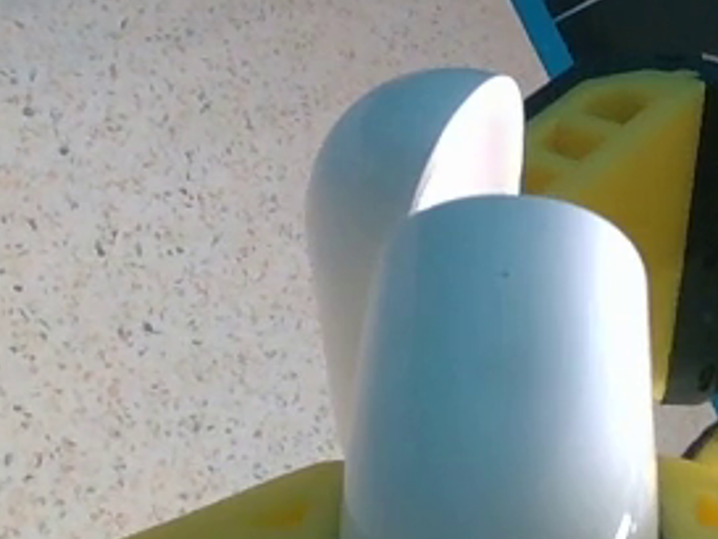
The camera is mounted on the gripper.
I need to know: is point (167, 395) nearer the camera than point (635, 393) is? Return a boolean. false
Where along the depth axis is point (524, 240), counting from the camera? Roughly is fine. 7 cm
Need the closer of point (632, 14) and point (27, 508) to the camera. point (27, 508)
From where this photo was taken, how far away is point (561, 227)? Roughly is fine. 7 cm
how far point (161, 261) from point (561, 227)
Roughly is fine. 32 cm
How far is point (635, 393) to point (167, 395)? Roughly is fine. 31 cm
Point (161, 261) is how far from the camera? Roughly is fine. 38 cm
